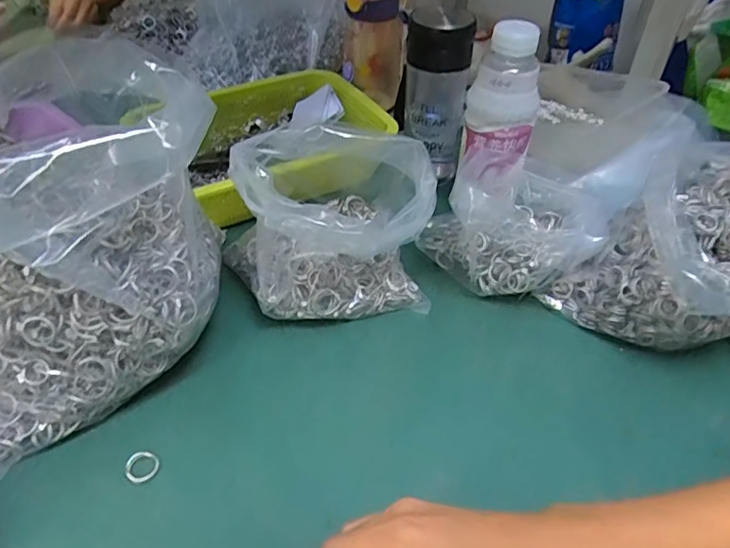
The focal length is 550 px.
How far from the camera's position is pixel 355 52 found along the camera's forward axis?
0.75m

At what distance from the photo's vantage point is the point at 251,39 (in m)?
0.80

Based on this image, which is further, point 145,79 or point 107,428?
point 107,428

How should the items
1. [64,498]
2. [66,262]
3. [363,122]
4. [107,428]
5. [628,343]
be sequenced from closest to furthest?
[66,262]
[64,498]
[107,428]
[628,343]
[363,122]

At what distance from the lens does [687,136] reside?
0.64 m

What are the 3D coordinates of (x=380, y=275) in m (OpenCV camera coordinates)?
(0.014, 0.001, 0.488)

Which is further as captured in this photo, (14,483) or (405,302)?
(405,302)

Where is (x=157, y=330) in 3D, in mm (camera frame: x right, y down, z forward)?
(-142, 38, 376)

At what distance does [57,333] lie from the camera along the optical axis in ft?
1.13

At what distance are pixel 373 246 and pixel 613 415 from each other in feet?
0.74

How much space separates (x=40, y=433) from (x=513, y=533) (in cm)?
32.2

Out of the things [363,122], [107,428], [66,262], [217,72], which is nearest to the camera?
[66,262]

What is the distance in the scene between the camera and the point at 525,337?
47.4 centimetres

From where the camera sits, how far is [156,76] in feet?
1.14

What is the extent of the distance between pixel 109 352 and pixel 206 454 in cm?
10.2

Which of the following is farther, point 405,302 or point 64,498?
point 405,302

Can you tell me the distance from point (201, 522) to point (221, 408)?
0.09 meters

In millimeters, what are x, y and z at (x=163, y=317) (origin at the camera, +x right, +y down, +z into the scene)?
(-138, 30, 375)

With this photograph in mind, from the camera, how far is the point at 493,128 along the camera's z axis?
1.704 ft

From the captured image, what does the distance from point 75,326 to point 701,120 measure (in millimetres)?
708

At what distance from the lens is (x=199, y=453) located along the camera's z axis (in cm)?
40.1

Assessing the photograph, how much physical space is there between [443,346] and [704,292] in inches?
7.86

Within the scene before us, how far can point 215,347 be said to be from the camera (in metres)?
0.47
